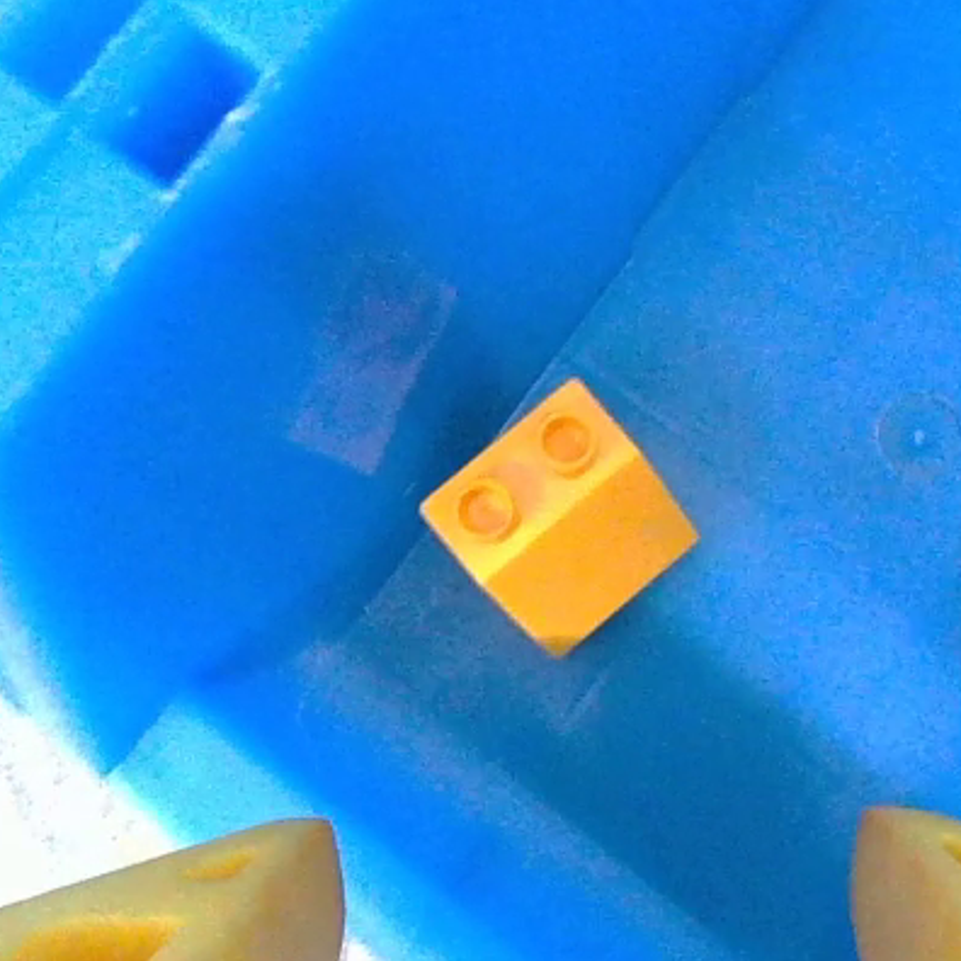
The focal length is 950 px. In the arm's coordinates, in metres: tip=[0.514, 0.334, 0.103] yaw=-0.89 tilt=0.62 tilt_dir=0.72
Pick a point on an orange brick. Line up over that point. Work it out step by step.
Orange brick: at (556, 518)
Going straight down, the gripper lands at: (609, 778)
Gap right in the picture ≈ -0.006 m
Gap up in the picture ≈ 0.041 m
Picture right, in the arm's axes = (cos(yaw), sin(yaw)) = (cos(-0.89), sin(-0.89)) = (0.629, -0.777)
Picture up, in the arm's axes = (-sin(yaw), cos(yaw)) = (0.777, 0.629)
Move = gap right × picture right + gap up × picture up = -0.006 × (0.629, -0.777) + 0.041 × (0.777, 0.629) = (0.028, 0.030) m
New position = tip + move = (0.514, 0.334) + (0.028, 0.030) = (0.542, 0.364) m
Distance to move = √(0.028² + 0.030²) = 0.041 m
Already lined up (within 0.02 m)? 0.041 ≥ 0.02, so no
